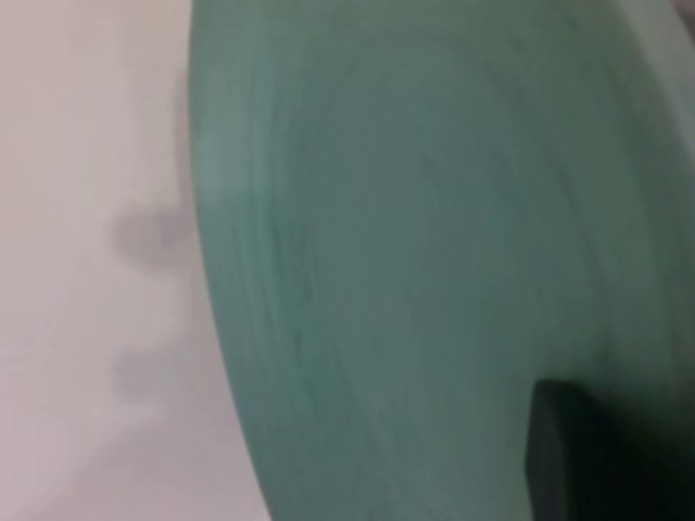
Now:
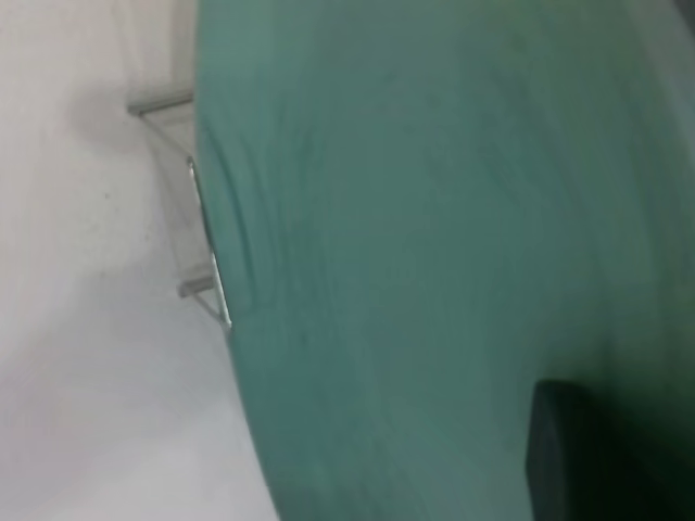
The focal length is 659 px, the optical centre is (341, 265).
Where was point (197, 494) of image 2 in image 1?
out of view
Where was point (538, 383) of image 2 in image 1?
on the gripper
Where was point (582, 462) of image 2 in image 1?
on the gripper
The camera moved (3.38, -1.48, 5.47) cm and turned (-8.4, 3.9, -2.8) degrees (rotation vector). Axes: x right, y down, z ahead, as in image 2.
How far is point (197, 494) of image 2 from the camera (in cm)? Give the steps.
Same point in image 1: out of view, so can't triangulate
Depth by eye: about 35.3 cm
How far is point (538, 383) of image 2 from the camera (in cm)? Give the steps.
Same point in image 1: it moves with the camera, so can't triangulate
Depth by eye: about 12.5 cm
